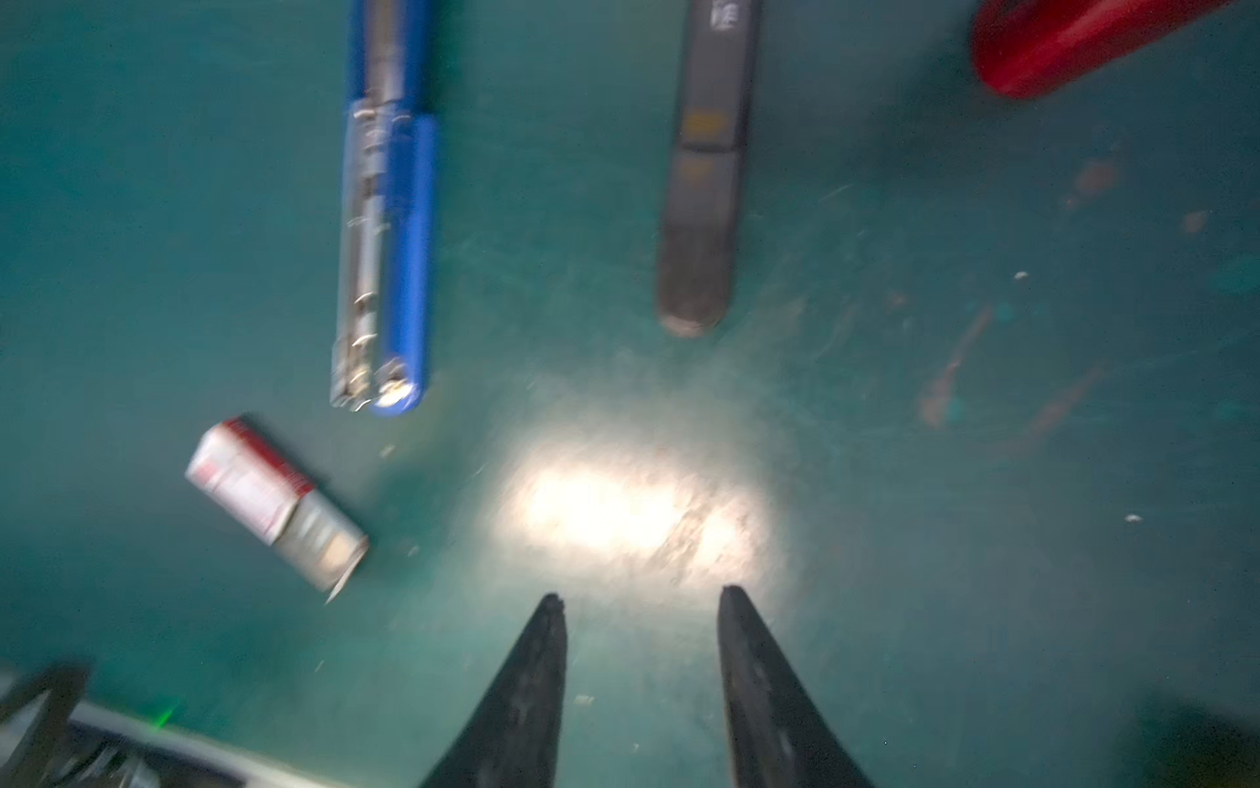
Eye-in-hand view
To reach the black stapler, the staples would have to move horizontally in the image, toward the right.
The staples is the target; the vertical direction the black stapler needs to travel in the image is down.
